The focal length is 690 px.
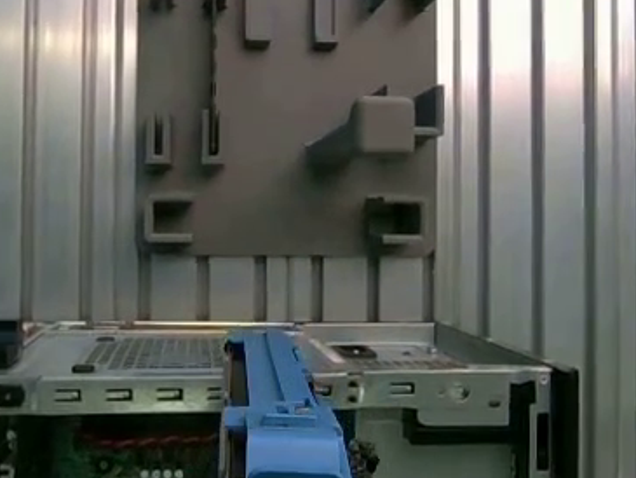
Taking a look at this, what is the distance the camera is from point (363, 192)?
482mm

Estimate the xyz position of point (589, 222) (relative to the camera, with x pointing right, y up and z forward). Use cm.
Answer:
(19.4, 1.2, 52.1)

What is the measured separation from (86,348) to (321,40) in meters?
0.251

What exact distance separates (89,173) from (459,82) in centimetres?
26.6

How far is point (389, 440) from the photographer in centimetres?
33.1

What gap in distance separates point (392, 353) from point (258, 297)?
10.0cm

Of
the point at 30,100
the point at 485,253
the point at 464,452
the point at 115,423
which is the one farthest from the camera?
the point at 485,253

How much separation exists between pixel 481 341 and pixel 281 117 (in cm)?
19.2

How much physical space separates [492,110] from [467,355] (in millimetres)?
184

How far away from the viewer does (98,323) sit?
1.427 feet

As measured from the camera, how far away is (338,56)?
47.4cm

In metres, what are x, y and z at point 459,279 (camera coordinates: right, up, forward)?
(0.098, -0.028, 0.503)

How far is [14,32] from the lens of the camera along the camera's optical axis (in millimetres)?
441

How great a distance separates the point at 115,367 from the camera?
0.314m

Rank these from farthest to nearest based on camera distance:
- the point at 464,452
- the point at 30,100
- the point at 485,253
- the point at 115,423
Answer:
the point at 485,253 > the point at 30,100 > the point at 464,452 > the point at 115,423

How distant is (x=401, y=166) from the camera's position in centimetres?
48.8

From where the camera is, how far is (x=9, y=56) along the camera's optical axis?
44.0 cm

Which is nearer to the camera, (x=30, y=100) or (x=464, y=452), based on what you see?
(x=464, y=452)

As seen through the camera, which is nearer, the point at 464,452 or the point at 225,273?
the point at 464,452

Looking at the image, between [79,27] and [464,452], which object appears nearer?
[464,452]

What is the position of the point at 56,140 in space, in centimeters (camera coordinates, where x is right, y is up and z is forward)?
(-17.5, 6.6, 44.6)

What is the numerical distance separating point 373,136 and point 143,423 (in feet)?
0.566

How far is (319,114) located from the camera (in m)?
0.473
